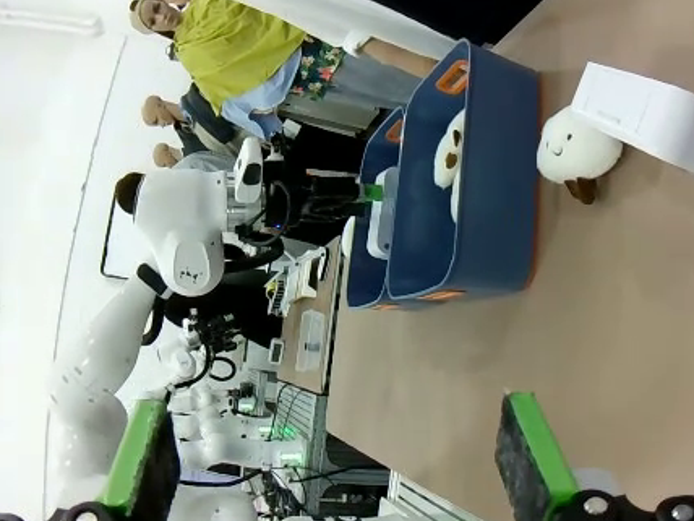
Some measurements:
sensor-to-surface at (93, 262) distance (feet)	11.9
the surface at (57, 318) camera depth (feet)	11.7
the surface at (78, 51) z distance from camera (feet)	12.2
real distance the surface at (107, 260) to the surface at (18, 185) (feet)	2.7
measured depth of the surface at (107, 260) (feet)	12.0
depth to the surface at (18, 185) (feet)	11.6
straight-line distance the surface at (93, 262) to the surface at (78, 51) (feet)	4.9
